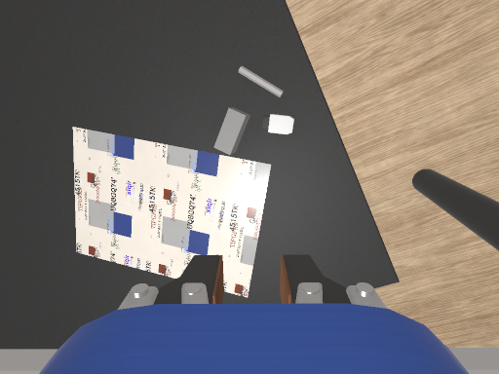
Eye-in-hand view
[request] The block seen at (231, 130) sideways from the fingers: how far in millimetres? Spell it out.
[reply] Left: twenty-four millimetres
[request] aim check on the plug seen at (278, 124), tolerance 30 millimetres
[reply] No
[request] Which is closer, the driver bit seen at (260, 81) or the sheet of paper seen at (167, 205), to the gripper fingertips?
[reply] The driver bit
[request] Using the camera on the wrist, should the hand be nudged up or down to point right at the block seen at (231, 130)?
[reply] Up
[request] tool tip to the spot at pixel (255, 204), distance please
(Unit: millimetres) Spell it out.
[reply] Two hundred eighty-six millimetres
